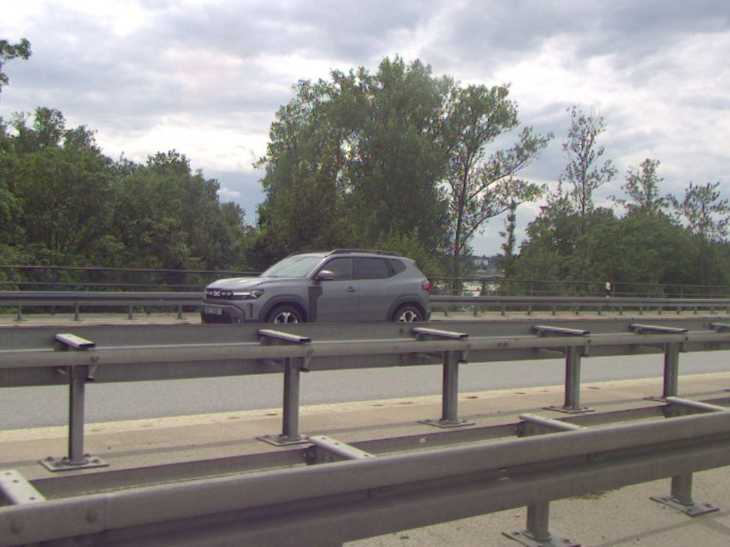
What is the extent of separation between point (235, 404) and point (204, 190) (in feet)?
187

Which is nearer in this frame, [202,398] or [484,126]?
[202,398]

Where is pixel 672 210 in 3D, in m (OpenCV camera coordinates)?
(27.97, -5.57, 74.72)

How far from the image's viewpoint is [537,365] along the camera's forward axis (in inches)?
376

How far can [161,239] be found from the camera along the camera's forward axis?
35319mm

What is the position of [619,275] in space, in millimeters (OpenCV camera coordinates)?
(19386, 178, 61815)

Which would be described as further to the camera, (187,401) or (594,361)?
(594,361)

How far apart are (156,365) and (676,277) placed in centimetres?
7419

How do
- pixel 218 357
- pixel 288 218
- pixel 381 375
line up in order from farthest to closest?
pixel 288 218
pixel 381 375
pixel 218 357

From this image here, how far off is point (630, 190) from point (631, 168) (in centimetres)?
210

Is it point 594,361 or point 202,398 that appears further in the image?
point 594,361

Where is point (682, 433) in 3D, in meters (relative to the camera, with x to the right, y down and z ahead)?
(1.66, 0.82, 4.29)

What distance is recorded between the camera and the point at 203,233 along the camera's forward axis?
6069 centimetres

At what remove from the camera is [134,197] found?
3635 centimetres

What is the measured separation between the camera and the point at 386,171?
220 feet

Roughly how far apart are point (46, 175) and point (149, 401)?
32.5m

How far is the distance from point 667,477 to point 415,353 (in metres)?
1.75

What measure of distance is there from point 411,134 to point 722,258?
31364 mm

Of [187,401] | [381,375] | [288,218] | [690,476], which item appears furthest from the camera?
[288,218]

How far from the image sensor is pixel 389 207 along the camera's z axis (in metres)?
66.1

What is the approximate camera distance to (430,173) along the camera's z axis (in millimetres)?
67428

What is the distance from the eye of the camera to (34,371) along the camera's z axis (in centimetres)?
379

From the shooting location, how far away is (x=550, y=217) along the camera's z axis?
8018 cm
